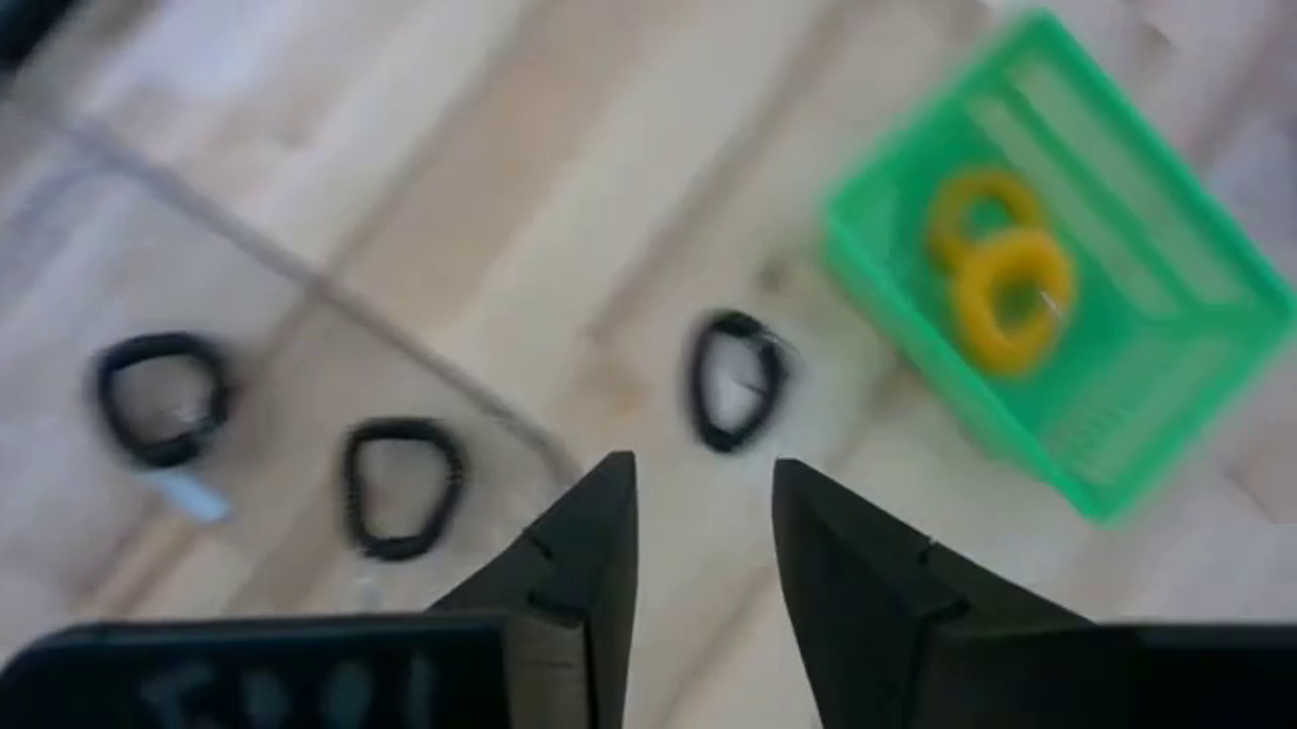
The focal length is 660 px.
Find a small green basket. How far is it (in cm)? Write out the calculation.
Location: (1186, 304)
Opposite edges: (916, 115), (1201, 428)
Size in the image = sqrt((1201 - 916)**2 + (428 - 115)**2) = 423 px
Real size ~ 15.6 cm
Distance = focal length * real size / size in the image = 660 * 15.6 / 423 = 24.3 cm
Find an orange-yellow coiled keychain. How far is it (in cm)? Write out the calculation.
Location: (998, 264)
Opposite edges: (972, 170), (1036, 365)
Size in the image = sqrt((1036 - 972)**2 + (365 - 170)**2) = 205 px
Real size ~ 8.9 cm
Distance = focal length * real size / size in the image = 660 * 8.9 / 205 = 28.7 cm
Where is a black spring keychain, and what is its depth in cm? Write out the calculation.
Location: (732, 325)
Opposite edges: (714, 451), (752, 319)
Size in the image = sqrt((752 - 714)**2 + (451 - 319)**2) = 137 px
Real size ~ 5.8 cm
Distance = focal length * real size / size in the image = 660 * 5.8 / 137 = 27.9 cm
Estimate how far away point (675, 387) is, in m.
0.269
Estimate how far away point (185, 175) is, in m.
0.250
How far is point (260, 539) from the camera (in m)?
0.249
